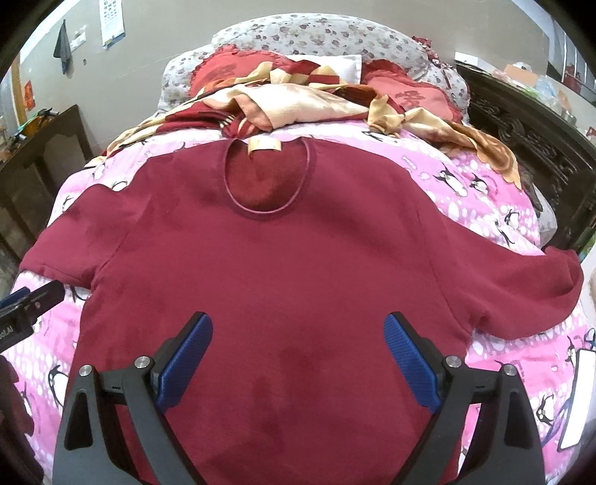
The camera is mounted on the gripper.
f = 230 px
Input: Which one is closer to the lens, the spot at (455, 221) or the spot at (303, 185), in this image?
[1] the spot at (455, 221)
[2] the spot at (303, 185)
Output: [2] the spot at (303, 185)
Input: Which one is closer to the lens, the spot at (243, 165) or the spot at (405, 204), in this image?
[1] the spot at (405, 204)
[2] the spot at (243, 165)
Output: [1] the spot at (405, 204)
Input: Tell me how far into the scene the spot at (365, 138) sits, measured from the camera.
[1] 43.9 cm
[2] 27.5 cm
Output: [2] 27.5 cm
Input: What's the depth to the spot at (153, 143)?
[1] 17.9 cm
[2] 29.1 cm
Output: [2] 29.1 cm
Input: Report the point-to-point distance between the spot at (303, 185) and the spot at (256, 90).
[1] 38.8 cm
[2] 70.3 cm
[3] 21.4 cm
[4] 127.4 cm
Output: [3] 21.4 cm
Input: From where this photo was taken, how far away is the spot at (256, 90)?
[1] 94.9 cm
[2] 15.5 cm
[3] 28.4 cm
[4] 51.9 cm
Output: [3] 28.4 cm
